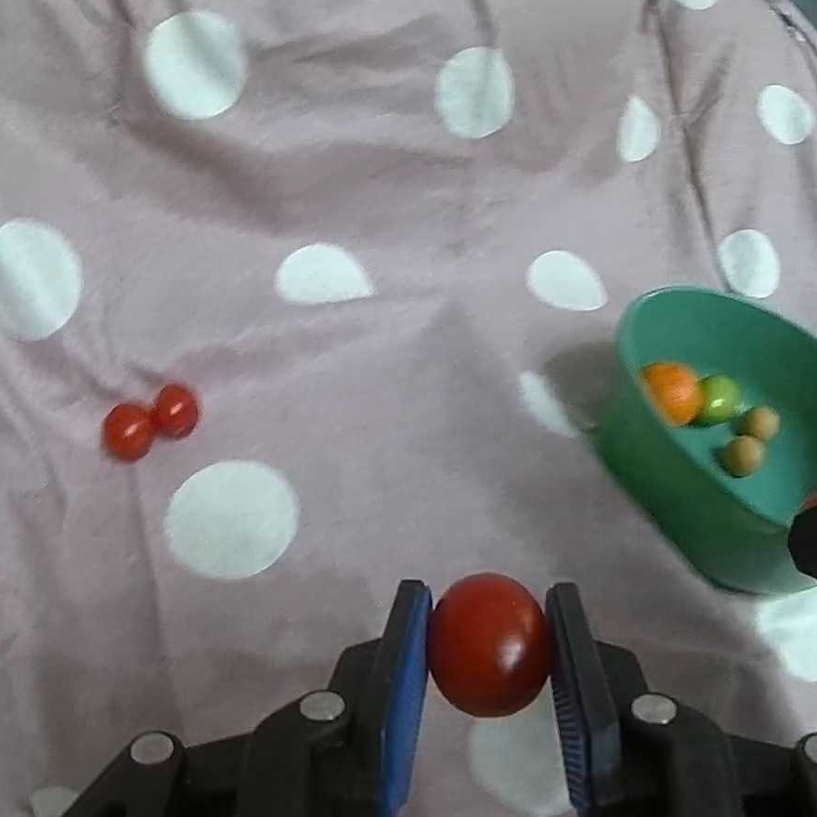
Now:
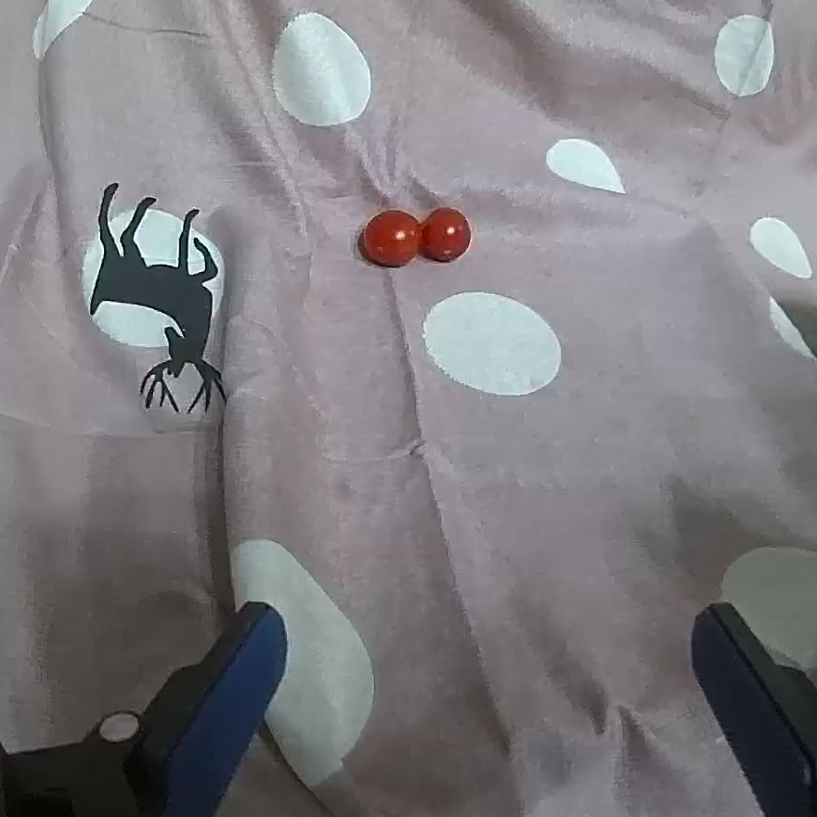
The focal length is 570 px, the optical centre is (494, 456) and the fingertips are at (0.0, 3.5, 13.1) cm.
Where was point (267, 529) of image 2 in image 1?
[48, 777]
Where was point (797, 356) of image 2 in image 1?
[554, 437]
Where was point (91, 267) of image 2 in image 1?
out of view
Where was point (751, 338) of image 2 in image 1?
[501, 429]
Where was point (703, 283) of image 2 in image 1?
[447, 377]
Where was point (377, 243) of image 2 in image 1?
[113, 443]
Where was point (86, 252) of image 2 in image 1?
out of view
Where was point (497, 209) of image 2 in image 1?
[223, 364]
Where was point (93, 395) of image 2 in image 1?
out of view
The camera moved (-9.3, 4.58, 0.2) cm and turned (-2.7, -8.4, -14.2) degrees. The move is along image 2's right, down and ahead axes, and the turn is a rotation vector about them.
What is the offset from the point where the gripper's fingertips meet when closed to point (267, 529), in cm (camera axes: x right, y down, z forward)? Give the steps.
Match in image 1: (48, 777)
Lens distortion: too large to triangulate
Depth ≈ 15.6 cm
Right of the camera ≈ -6.6 cm
Down from the camera ≈ 2.1 cm
Offset = (right, down, depth) - fingertips = (-6.6, 2.1, 15.6) - (0.0, 3.5, 13.1) = (-6.6, -1.4, 2.5) cm
Between the fingers? no
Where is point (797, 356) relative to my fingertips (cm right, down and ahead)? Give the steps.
Match in image 1: (554, 437)
Lens distortion: too large to triangulate
Depth ≈ 28.2 cm
Right of the camera ≈ 16.8 cm
Down from the camera ≈ -5.6 cm
Offset = (right, down, depth) - fingertips = (16.8, -5.6, 28.2) - (0.0, 3.5, 13.1) = (16.8, -9.1, 15.1) cm
Between the fingers? no
